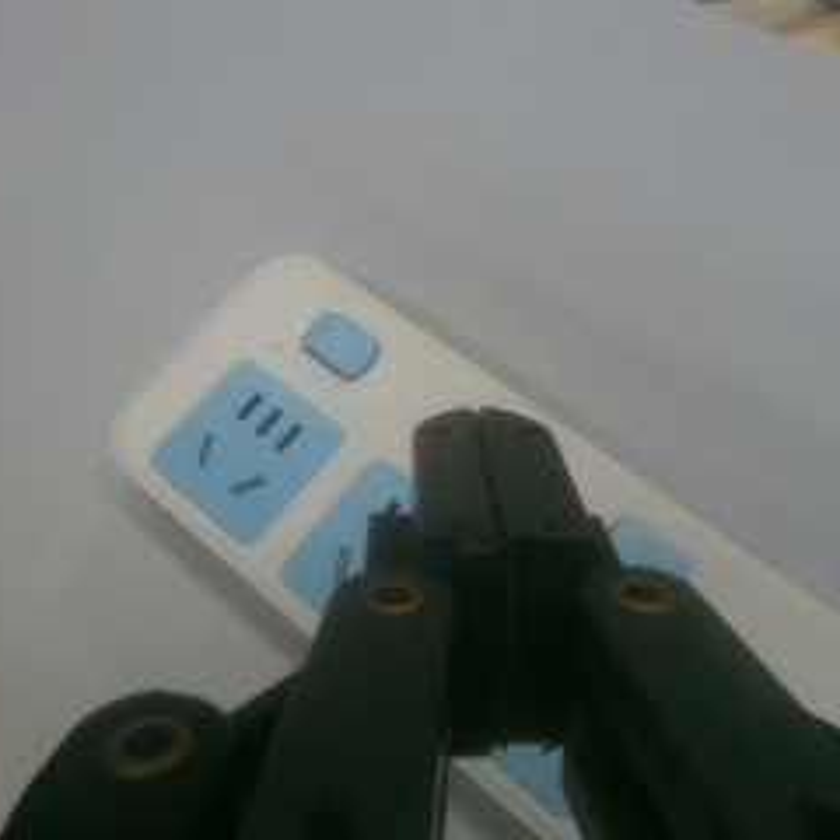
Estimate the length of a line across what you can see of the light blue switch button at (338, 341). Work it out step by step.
True size ~ 1.8 cm
Endpoints: (315, 323), (370, 367)
Size in pixels = sqrt((370 - 315)**2 + (367 - 323)**2) = 70 px
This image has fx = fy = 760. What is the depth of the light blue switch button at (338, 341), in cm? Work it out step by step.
Depth = focal length * true size / size in pixels = 760 * 1.8 / 70 = 19.5 cm
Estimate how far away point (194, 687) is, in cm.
18.2
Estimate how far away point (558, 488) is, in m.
0.09
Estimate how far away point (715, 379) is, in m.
0.21
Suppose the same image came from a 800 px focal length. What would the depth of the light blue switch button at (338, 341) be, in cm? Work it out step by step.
Depth = focal length * true size / size in pixels = 800 * 1.8 / 70 = 20.6 cm
